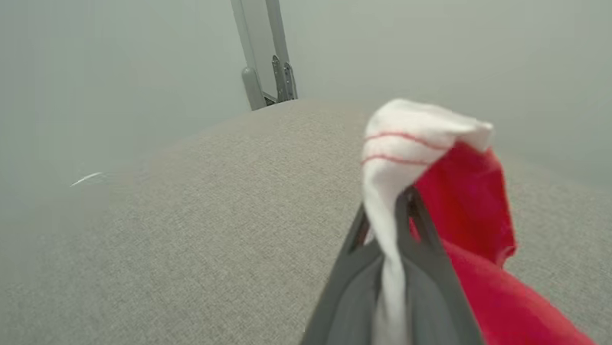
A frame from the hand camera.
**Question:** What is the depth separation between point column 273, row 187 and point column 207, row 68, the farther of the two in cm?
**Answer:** The extra depth of point column 207, row 68 over point column 273, row 187 is 66.8 centimetres.

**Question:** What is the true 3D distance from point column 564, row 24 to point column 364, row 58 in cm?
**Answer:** In the real scene, point column 564, row 24 and point column 364, row 58 are separated by 45.7 centimetres, point to point.

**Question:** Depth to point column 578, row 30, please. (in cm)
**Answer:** The distance between the lens and point column 578, row 30 is 48.5 centimetres.

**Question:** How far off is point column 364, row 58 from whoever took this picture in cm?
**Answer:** From the viewpoint of this photo, point column 364, row 58 is 88.1 centimetres away.

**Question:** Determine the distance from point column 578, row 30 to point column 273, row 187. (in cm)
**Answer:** The actual distance between point column 578, row 30 and point column 273, row 187 is close to 49.4 centimetres.

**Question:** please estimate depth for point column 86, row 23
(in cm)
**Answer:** From the viewpoint of this photo, point column 86, row 23 is 85.1 centimetres away.

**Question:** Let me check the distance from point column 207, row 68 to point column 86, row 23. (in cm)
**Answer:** Point column 207, row 68 and point column 86, row 23 sit about 27.7 centimetres from each other.

